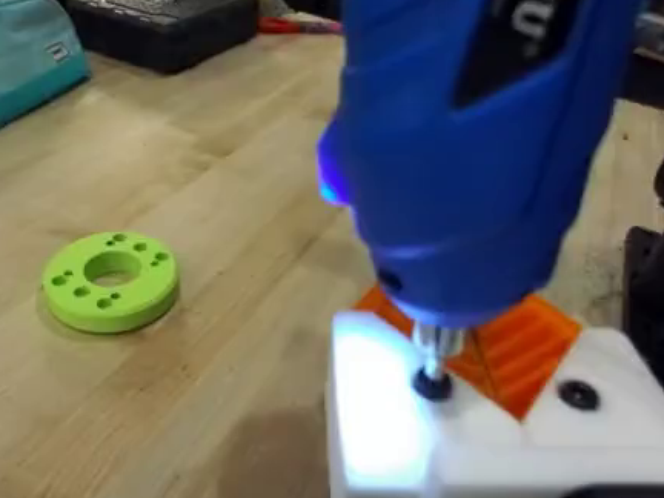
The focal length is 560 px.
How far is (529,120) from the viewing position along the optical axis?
0.11m

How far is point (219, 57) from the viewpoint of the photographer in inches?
30.24

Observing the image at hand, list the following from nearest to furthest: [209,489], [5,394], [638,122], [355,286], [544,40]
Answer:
[544,40] < [209,489] < [5,394] < [355,286] < [638,122]

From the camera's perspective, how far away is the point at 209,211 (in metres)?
0.48

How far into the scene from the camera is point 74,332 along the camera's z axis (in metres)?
0.36

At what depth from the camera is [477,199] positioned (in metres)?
0.12

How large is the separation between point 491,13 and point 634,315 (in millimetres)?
393

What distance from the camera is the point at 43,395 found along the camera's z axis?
31.6 cm

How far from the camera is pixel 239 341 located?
37.1 centimetres

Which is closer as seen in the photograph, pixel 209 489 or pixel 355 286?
pixel 209 489

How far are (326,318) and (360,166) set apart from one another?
285 millimetres

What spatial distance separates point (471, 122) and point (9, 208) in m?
0.45

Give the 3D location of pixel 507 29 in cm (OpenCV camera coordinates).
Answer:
(3.2, -4.0, 10.3)

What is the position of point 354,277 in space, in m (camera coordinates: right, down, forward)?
(0.017, 0.022, 0.441)

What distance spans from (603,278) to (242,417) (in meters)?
0.34

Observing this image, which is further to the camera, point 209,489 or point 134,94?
point 134,94

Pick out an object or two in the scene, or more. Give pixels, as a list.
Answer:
- light-green ring disc (109, 282)

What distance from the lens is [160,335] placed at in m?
0.36
